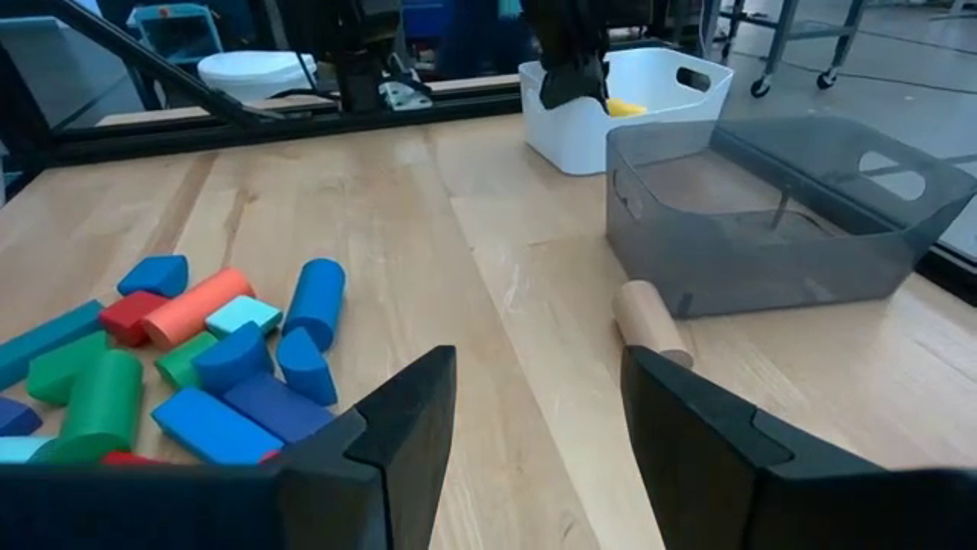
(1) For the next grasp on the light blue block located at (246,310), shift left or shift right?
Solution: Left.
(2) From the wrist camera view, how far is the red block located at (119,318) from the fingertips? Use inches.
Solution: 12.3 inches.
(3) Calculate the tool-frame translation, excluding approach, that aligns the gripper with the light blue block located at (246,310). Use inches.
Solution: 6.5 inches to the left, then 2.9 inches down.
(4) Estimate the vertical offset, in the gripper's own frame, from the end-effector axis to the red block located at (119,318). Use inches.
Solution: 3.0 inches down.
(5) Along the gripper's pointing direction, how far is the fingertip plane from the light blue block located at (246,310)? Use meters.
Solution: 0.190 meters.
